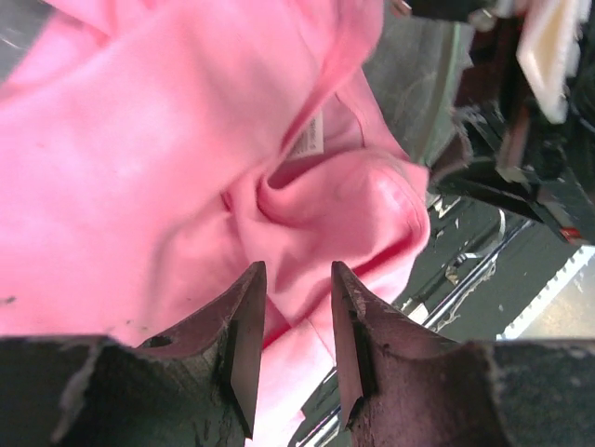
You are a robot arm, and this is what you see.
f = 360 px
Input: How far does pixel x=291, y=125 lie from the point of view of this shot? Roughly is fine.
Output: Close to 20 centimetres.
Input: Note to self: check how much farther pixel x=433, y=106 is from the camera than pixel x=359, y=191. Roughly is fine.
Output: Close to 7 centimetres.
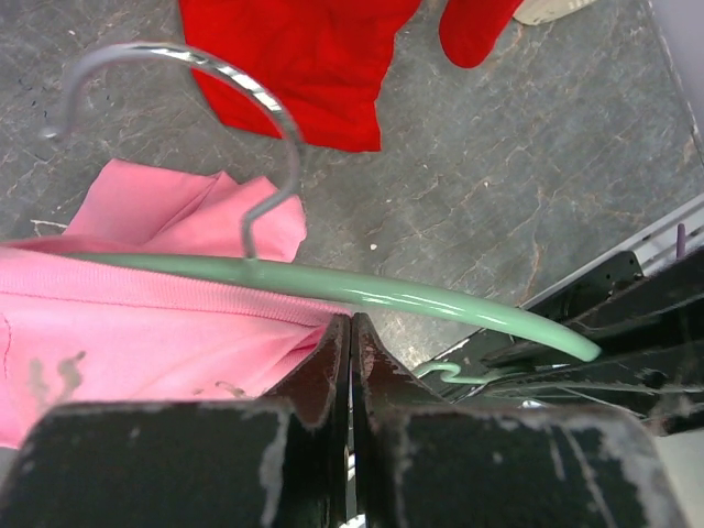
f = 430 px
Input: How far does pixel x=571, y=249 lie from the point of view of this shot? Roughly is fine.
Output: Close to 54 centimetres.
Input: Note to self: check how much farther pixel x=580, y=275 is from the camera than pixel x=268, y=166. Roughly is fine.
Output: Close to 9 centimetres.
